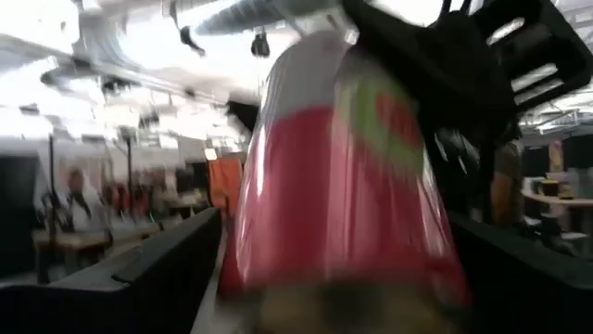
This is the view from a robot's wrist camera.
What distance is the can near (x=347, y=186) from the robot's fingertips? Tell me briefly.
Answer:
The can near (x=347, y=186) sits 36 millimetres from the gripper's fingertips.
